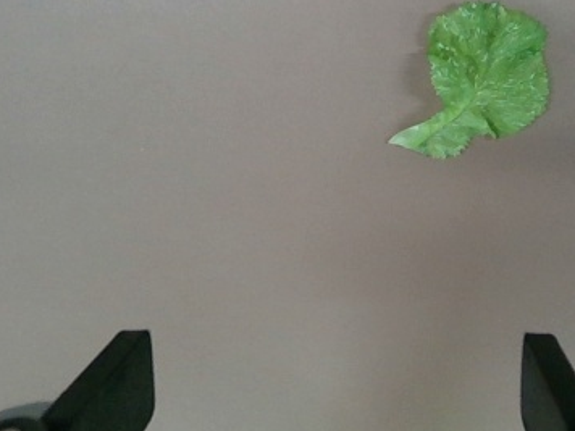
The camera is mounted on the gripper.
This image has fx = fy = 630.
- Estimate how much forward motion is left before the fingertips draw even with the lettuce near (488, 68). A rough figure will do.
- 41 cm
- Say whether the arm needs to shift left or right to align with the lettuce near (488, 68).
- Right
